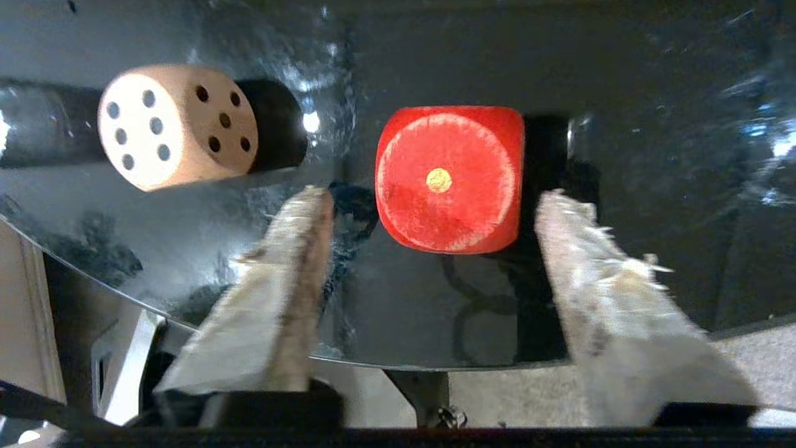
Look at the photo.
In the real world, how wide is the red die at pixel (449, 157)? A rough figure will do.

Roughly 0.05 metres.

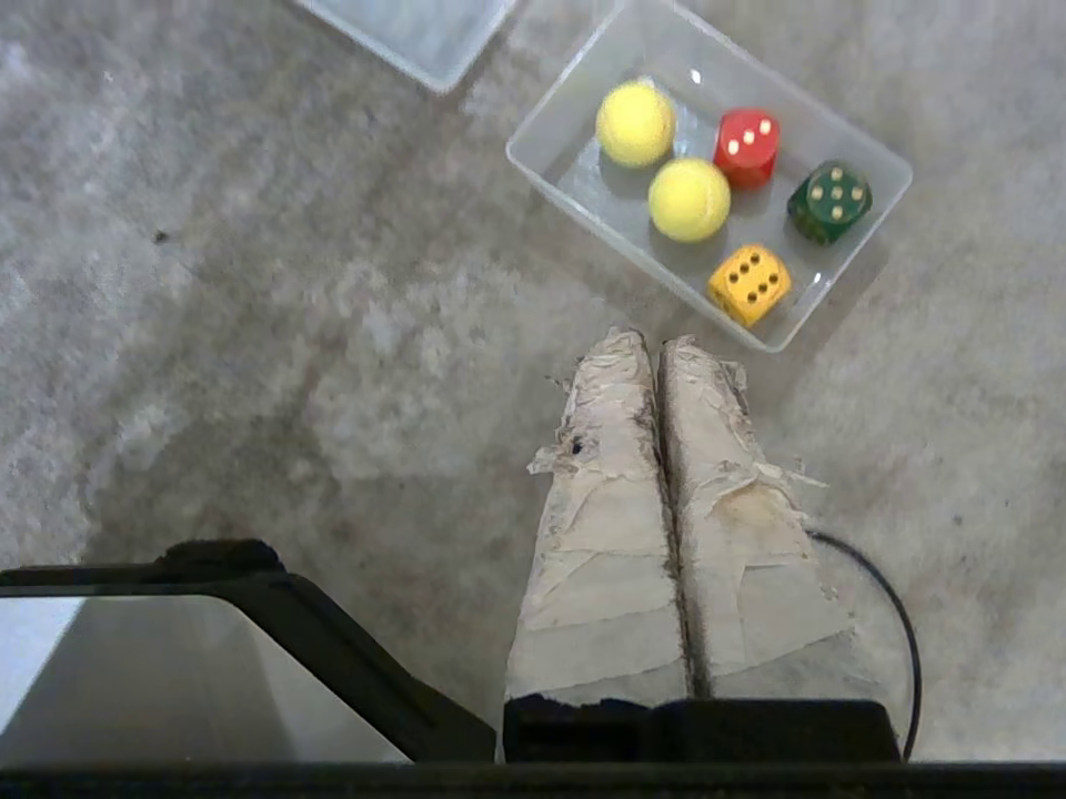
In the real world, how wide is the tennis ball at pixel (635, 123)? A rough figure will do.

Roughly 0.06 metres.

